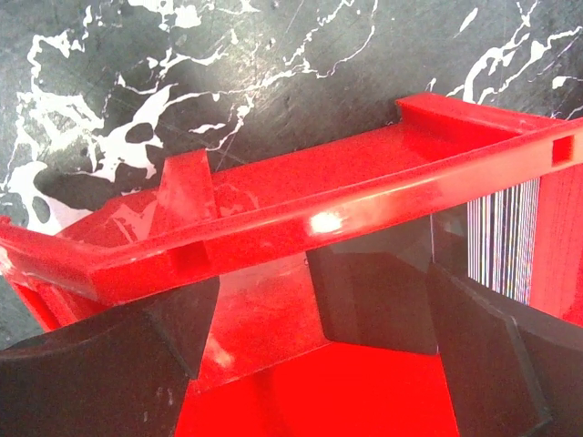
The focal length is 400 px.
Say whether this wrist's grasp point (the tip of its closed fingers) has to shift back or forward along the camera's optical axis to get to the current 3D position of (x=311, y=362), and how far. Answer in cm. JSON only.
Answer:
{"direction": "forward", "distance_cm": 3.8}

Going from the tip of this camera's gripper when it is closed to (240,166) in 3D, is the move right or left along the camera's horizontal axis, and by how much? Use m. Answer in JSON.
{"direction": "left", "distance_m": 0.031}

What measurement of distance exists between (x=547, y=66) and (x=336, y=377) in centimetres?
17.0

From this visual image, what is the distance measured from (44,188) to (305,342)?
4.93 inches

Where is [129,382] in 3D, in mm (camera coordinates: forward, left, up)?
(87, 34, -35)

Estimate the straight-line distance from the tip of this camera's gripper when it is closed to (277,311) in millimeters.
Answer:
42

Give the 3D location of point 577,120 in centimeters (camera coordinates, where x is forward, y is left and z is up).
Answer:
(8.9, -6.9, 2.4)

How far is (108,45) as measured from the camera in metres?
0.129

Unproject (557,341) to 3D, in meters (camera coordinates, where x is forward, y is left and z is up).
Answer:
(0.066, -0.048, -0.022)

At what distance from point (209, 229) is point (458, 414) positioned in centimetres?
9.3

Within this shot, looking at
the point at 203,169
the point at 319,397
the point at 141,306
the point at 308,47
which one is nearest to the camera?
the point at 141,306

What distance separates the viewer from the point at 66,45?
127 mm

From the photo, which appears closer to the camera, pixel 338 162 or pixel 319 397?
pixel 338 162

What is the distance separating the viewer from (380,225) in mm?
84

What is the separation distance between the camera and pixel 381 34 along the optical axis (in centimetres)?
14.7

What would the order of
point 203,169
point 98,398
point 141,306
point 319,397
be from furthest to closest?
point 319,397
point 203,169
point 141,306
point 98,398

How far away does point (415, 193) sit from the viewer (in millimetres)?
83

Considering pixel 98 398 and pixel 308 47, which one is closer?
pixel 98 398

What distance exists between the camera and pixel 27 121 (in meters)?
0.132

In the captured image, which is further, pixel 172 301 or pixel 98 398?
pixel 172 301

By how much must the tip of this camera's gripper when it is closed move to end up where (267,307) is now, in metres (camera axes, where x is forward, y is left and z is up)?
(0.029, 0.022, -0.019)

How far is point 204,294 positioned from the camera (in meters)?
0.137

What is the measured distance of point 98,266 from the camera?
2.99 inches

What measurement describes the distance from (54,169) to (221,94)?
0.062 metres

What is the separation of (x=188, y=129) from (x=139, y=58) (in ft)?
0.087

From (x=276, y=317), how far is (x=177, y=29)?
121 millimetres

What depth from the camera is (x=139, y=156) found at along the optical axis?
14.4cm
